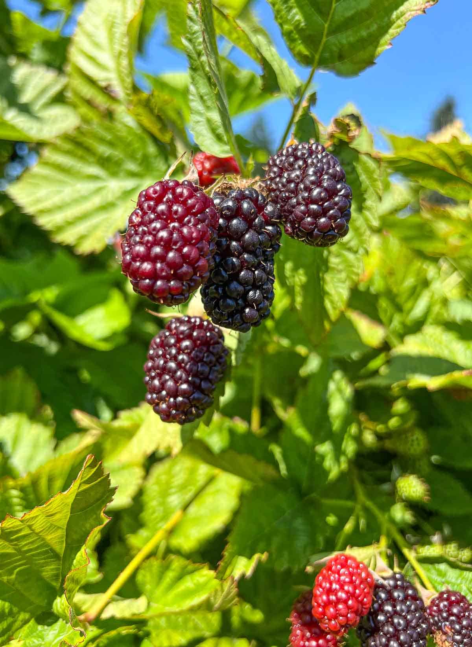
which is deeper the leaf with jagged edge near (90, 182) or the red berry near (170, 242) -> the leaf with jagged edge
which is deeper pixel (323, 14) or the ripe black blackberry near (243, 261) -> pixel (323, 14)
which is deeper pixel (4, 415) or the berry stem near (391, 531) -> pixel (4, 415)
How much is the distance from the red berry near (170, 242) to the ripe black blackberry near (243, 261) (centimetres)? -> 1.9 centimetres
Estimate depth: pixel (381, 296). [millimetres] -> 249 millimetres
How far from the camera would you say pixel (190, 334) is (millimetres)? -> 189 millimetres
